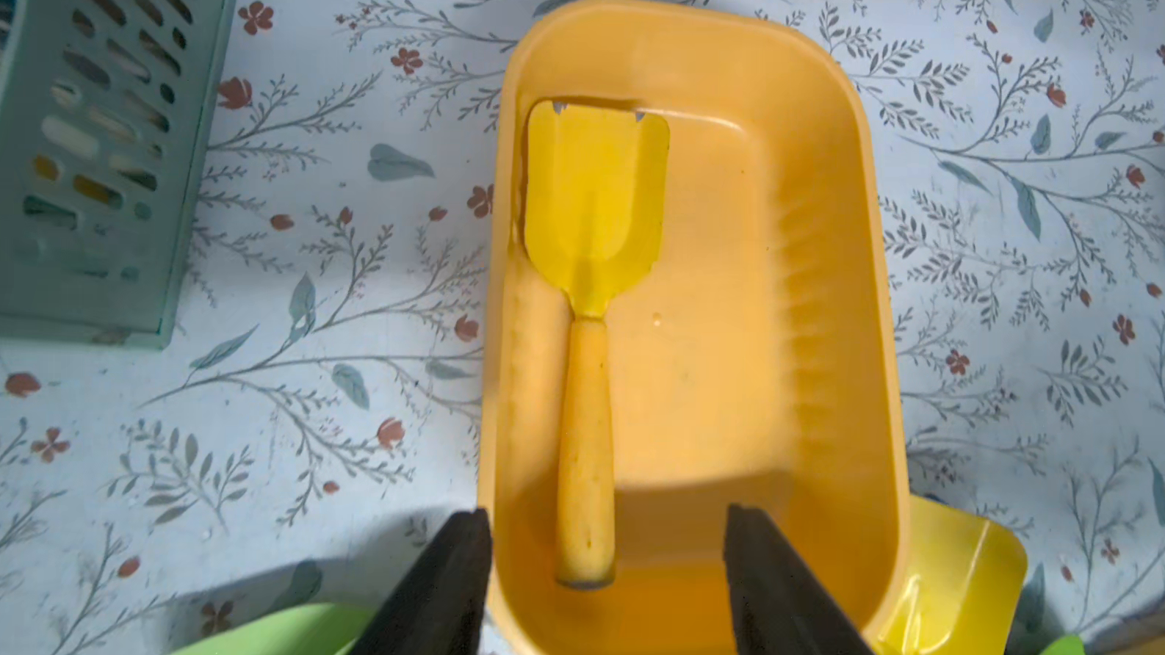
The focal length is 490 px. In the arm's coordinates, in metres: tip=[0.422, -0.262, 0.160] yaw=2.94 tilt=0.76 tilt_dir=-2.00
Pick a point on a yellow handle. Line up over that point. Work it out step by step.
Yellow handle: at (584, 443)
Going straight down, the gripper lands at: (535, 455)
Offset right in the picture: about 0.018 m
Offset up in the picture: about 0.007 m
Picture right, in the arm's axes = (cos(yaw), sin(yaw)) = (cos(2.94), sin(2.94)) = (-0.980, 0.200)
Picture up, in the arm's axes = (-sin(yaw), cos(yaw)) = (-0.200, -0.980)
Move = offset right * picture right + offset up * picture up = 0.018 * (-0.980, 0.200) + 0.007 * (-0.200, -0.980) = (-0.019, -0.003) m
Goal = tip + move = (0.422, -0.262) + (-0.019, -0.003) = (0.403, -0.265) m
Distance to move = sqrt((-0.019)^2 + (-0.003)^2) = 0.019 m
Lined up before moving (within 0.02 m)? 0.019 < 0.02, so yes
